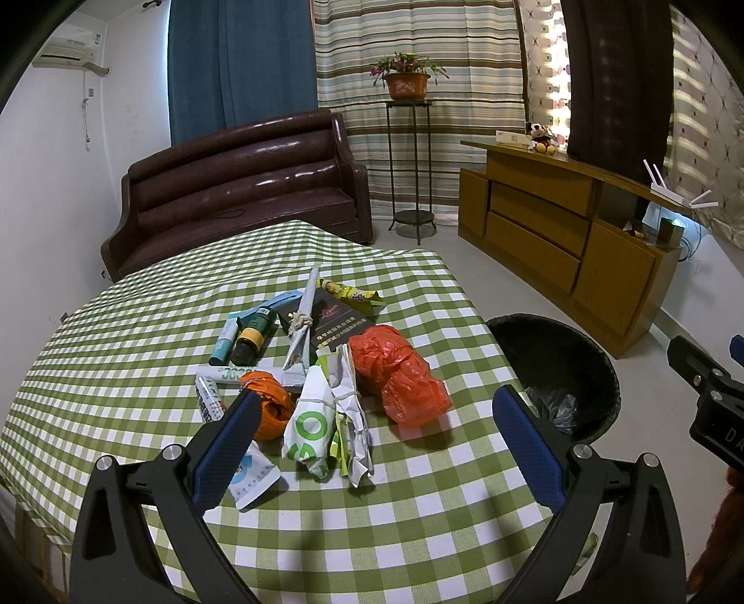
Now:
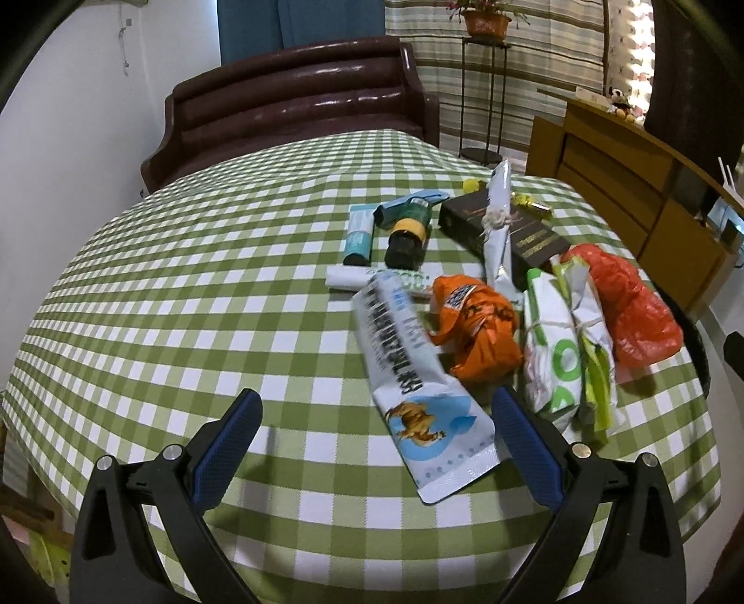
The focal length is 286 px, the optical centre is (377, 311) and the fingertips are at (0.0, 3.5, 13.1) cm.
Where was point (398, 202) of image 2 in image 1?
[250, 312]
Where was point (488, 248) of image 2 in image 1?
[291, 345]
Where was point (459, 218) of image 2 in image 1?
[285, 320]
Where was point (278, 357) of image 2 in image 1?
[172, 425]
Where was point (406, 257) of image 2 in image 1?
[242, 358]
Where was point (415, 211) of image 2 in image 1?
[256, 320]
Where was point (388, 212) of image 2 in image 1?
[243, 321]
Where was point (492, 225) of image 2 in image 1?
[294, 327]
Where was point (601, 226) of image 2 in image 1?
[445, 290]
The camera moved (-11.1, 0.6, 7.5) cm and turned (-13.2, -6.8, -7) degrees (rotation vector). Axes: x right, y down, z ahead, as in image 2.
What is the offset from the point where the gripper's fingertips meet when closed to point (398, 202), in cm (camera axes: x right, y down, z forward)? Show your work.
Same point in image 1: (250, 312)
Lens distortion: too large to triangulate
Estimated depth: about 20.4 cm
Right of the camera: about 1.6 cm
Down from the camera: about -8.2 cm
Offset = (right, down, depth) - fingertips = (1.6, -8.2, 20.4) - (0.0, 3.5, 13.1) = (1.6, -11.7, 7.3) cm
Between the fingers? no
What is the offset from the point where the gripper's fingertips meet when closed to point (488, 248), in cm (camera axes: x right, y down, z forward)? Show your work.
Same point in image 1: (291, 345)
Lens distortion: too large to triangulate
Estimated depth: about 15.0 cm
Right of the camera: about 6.3 cm
Down from the camera: about -3.6 cm
Offset = (right, down, depth) - fingertips = (6.3, -3.6, 15.0) - (0.0, 3.5, 13.1) = (6.3, -7.1, 1.9) cm
Between the fingers? no
